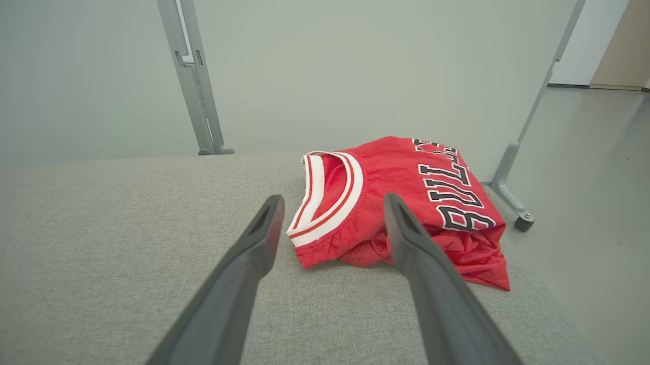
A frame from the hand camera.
Prompt: Which one is more in the foreground, the surface at x=403, y=351 or the surface at x=314, y=133?
A. the surface at x=403, y=351 B. the surface at x=314, y=133
Response: A

Prompt: Tell me the distance from the viewpoint to the surface at x=313, y=73.
A. 24.9 inches B. 12.1 inches
Response: A

Prompt: Guess how far the surface at x=246, y=269 is from the lens.
A. 5.1 inches B. 1.6 inches C. 2.9 inches
Response: C

Prompt: Estimate the distance from the camera to the surface at x=336, y=135.
A. 29.0 inches B. 63.4 inches
Response: A

Prompt: what is distance of the surface at x=239, y=136 to the camera
A. 9.0 inches B. 28.7 inches C. 16.1 inches
Response: B

Prompt: Would the surface at x=440, y=124 be more than 20 inches from the camera in this shot?
A. No B. Yes
Response: B

